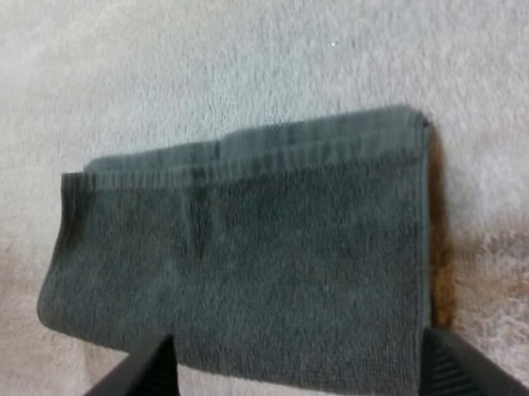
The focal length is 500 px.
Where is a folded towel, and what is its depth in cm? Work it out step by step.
Location: (249, 248)
Endpoints: (233, 375), (234, 133)
Apparent size = √((234 − 233)² + (375 − 133)²) = 242 px
Real size ≈ 14.6 cm
Distance = focal length × real size / apparent size = 500 × 14.6 / 242 = 30.2 cm
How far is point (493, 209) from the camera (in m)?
0.229
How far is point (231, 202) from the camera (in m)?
0.305
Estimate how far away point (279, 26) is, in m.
0.305
